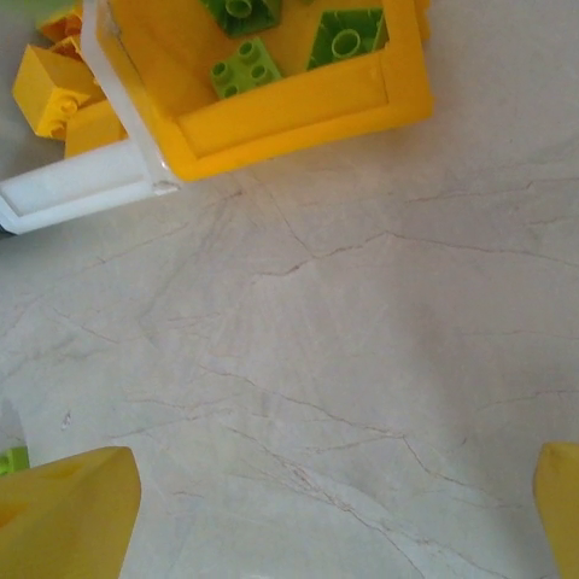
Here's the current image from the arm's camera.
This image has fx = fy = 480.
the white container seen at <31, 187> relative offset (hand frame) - 15.6 centimetres left, 1.3 centimetres up, 17.5 centimetres forward
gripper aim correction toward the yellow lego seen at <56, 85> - 14.4 centimetres left, 6.1 centimetres up
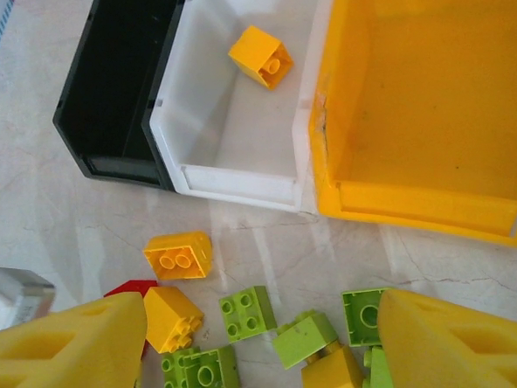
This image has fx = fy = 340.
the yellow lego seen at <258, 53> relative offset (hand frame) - 0.0 centimetres left, 4.1 centimetres up, 22.7 centimetres forward
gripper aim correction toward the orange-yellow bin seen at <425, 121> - 11.6 centimetres right, 0.4 centimetres up
